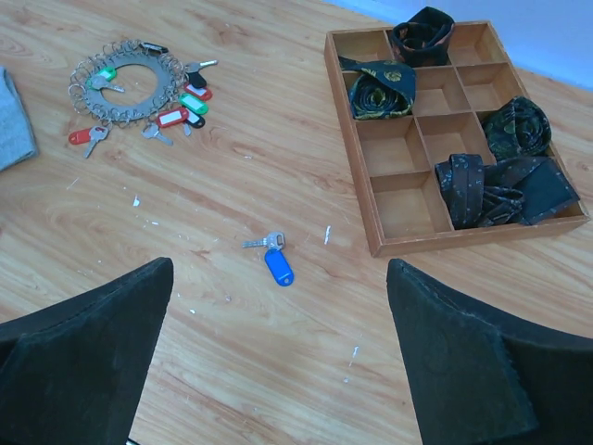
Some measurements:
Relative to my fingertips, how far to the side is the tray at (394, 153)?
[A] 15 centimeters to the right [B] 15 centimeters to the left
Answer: A
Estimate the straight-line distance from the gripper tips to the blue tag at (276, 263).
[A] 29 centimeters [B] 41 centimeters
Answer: A
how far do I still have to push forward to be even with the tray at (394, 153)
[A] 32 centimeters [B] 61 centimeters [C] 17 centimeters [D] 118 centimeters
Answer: A
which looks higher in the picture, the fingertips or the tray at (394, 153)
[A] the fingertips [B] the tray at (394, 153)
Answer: B
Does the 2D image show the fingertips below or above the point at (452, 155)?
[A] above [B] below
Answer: B
